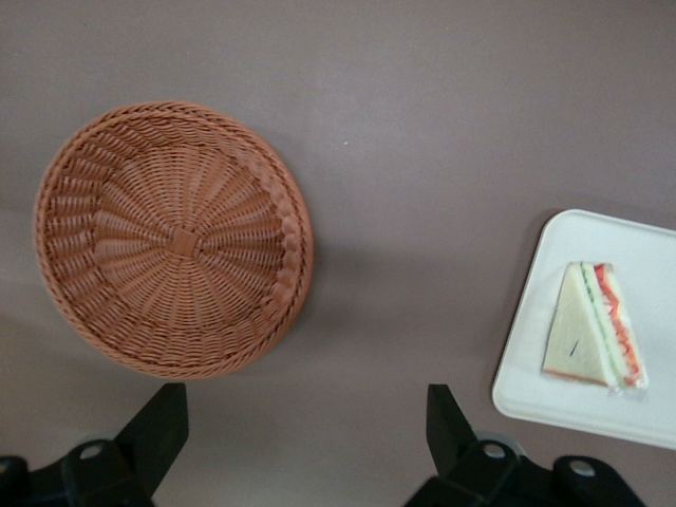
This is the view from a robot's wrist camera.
Relative to the camera, the point at 193,150 sits at a depth of 45 centimetres.
Seen from the camera, the tray at 549,390 lies at a depth of 51 centimetres.
The estimated depth of the point at 642,370 from the camera is 40 centimetres.
The tray at 549,390 lies at a distance from the point at 281,297 of about 35 centimetres.
The range from the camera to the point at 259,43 is 43 centimetres.
